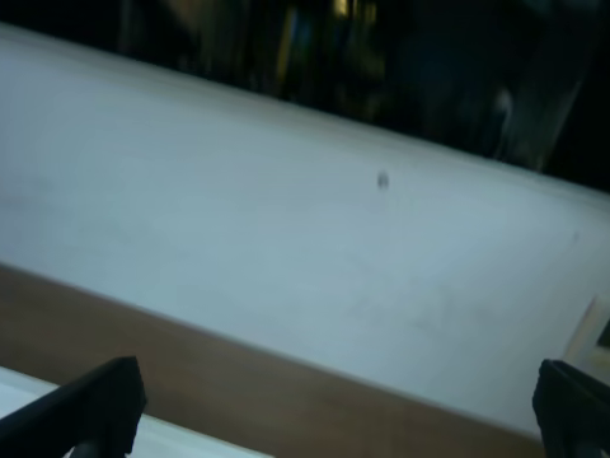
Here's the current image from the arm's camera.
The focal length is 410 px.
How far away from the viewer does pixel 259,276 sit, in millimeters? Depth: 658 mm.
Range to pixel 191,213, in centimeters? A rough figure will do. The depth is 65 cm.
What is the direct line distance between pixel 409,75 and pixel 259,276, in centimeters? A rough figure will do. Best guess: 37 cm.
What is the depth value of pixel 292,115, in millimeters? Close to 582 mm.
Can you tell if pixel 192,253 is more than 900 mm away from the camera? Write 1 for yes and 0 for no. 0
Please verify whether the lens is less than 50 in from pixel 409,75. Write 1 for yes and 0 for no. 1
